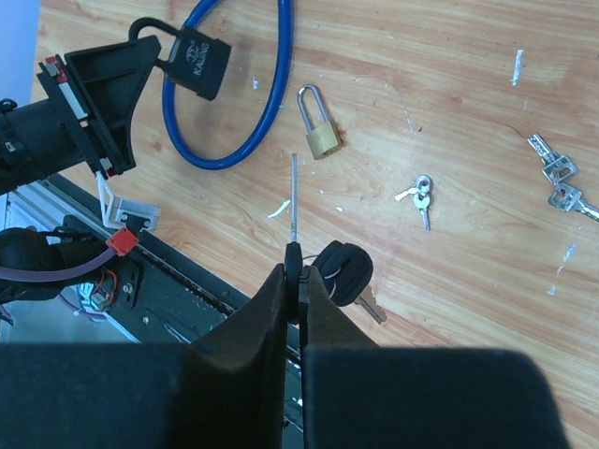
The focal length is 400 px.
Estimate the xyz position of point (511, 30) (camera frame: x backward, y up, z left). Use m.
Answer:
(-0.294, 0.146, -0.160)

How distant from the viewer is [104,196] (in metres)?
0.363

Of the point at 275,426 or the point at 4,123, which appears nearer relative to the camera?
the point at 275,426

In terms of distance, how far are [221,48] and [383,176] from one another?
0.206 metres

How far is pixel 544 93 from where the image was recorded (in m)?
0.286

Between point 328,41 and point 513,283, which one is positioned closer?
point 513,283

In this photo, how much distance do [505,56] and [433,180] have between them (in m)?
0.107

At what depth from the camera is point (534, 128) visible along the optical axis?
11.47 inches

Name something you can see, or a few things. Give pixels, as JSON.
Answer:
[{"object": "blue cable lock", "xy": [272, 104]}]

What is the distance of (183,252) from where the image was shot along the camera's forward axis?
1.692 ft

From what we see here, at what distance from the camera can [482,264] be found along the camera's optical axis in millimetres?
320

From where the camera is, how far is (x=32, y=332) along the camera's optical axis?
30.11 inches

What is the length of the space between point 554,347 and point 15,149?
0.437m

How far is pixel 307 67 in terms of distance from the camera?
39.4cm

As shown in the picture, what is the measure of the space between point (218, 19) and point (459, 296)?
1.268 ft

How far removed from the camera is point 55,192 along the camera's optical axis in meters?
0.683

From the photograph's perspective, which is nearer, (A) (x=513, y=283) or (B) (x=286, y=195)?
(A) (x=513, y=283)

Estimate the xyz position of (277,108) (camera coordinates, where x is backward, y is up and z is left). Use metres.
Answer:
(-0.413, 0.119, 0.022)
